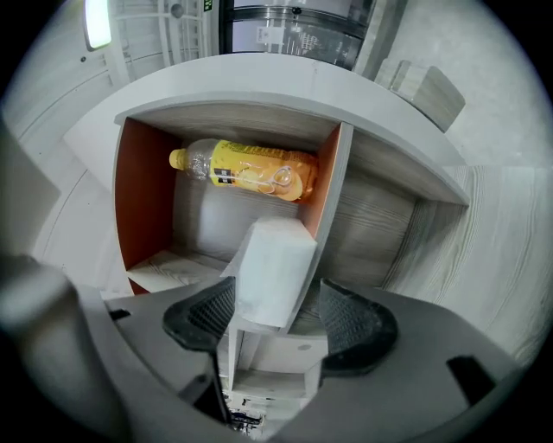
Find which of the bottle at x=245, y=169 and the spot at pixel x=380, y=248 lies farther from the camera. The spot at pixel x=380, y=248
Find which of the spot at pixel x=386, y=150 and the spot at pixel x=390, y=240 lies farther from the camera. The spot at pixel x=390, y=240
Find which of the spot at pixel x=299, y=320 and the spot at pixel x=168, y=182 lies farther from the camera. The spot at pixel x=168, y=182
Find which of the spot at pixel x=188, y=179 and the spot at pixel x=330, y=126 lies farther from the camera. The spot at pixel x=188, y=179
